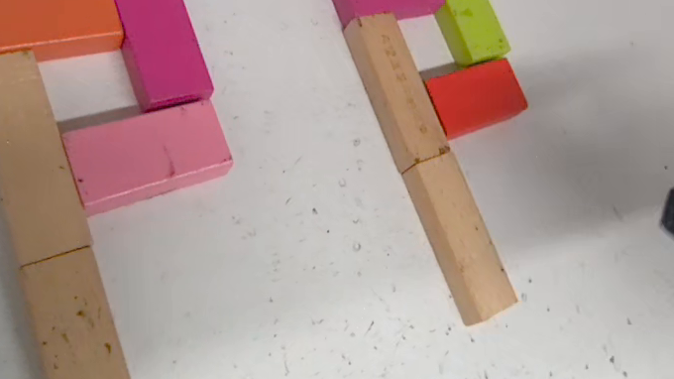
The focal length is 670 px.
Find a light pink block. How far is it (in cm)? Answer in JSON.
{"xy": [161, 151], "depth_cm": 26.4}
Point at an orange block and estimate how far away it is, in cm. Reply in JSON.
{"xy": [49, 14], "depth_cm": 26.2}
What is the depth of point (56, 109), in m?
0.266
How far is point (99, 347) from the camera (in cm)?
23.2
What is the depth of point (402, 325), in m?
0.303
